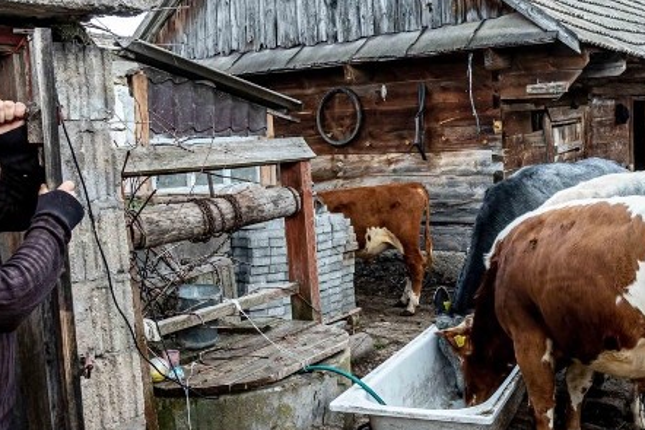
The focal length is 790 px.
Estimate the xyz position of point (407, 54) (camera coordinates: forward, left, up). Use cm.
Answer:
(936, -102, 190)

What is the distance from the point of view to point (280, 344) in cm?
489

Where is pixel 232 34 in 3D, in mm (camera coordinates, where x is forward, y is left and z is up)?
(11884, 1276, 2635)

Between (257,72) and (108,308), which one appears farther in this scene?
(257,72)

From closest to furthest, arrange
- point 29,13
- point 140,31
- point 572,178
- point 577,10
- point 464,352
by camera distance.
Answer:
point 29,13 < point 464,352 < point 572,178 < point 577,10 < point 140,31

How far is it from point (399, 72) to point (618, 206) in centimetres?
611

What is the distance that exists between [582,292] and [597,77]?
605 cm

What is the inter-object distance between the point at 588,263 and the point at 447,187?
5526 millimetres

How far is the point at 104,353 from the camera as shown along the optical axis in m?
3.49

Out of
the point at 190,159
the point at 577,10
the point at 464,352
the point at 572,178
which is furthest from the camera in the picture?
the point at 577,10

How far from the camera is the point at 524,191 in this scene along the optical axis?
659cm

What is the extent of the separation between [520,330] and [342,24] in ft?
22.5

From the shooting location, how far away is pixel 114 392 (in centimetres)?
351

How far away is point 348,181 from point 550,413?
6398 mm

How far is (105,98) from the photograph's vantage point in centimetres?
353

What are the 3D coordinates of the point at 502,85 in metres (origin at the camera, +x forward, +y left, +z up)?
(8.93, -2.07, 1.49)

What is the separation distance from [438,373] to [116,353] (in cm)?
268

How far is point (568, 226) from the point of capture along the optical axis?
14.4ft

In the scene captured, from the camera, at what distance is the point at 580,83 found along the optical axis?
32.3 ft

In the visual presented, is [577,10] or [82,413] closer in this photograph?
[82,413]

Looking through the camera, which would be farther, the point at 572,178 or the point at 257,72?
the point at 257,72

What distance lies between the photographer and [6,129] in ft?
9.05

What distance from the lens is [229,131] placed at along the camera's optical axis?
27.5 feet
